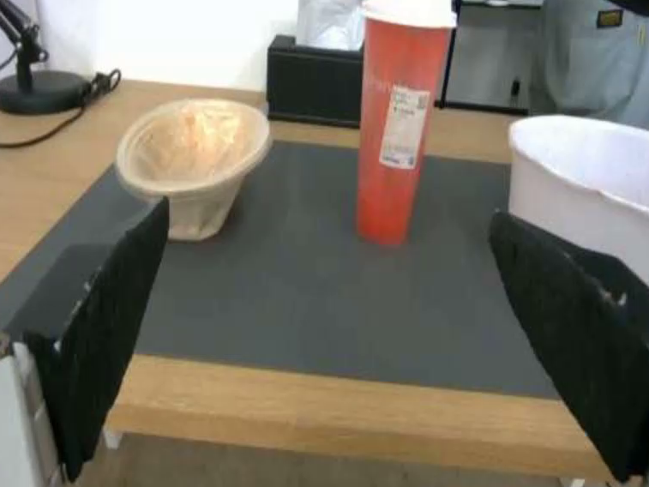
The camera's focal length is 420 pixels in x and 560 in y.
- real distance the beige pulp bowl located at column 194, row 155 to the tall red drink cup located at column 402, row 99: 25.6cm.
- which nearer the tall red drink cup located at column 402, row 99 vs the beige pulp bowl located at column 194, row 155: The tall red drink cup.
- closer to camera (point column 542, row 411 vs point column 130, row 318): Point column 130, row 318.
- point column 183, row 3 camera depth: 80.0cm.
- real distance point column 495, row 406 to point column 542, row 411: 3.4cm.
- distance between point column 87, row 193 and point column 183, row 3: 46.3cm.
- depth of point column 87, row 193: 46.3cm.
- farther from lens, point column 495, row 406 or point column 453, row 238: Point column 453, row 238.
